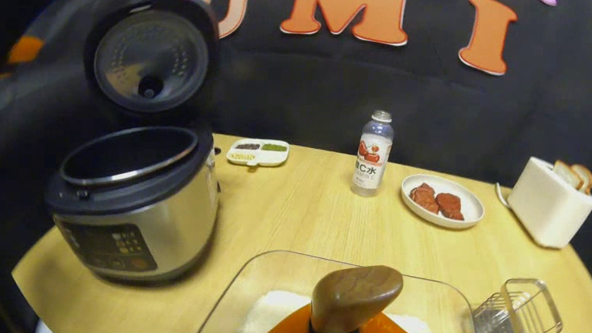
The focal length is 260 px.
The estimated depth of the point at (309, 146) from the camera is 81.8 cm.
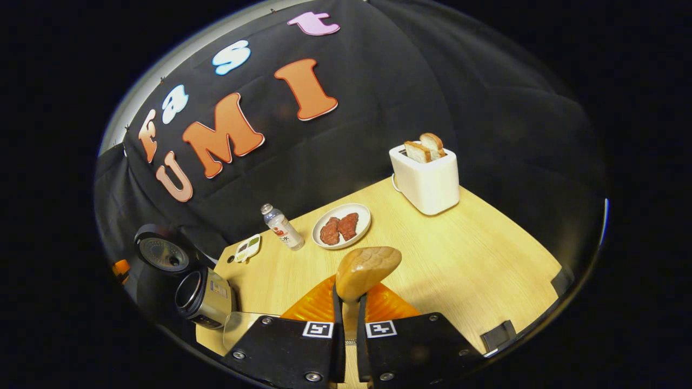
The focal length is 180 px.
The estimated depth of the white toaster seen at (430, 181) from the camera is 35.6 cm.
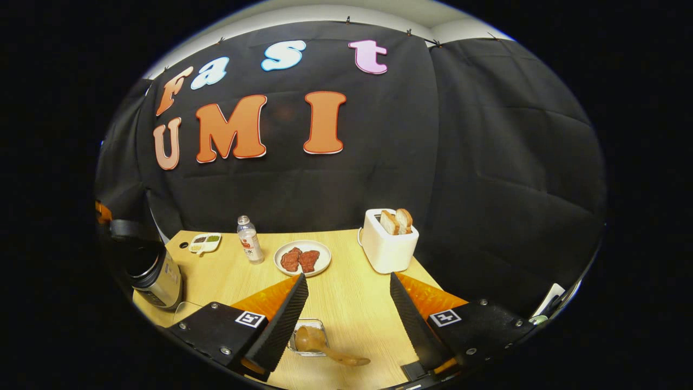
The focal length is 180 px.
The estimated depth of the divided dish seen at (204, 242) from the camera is 57.1 cm.
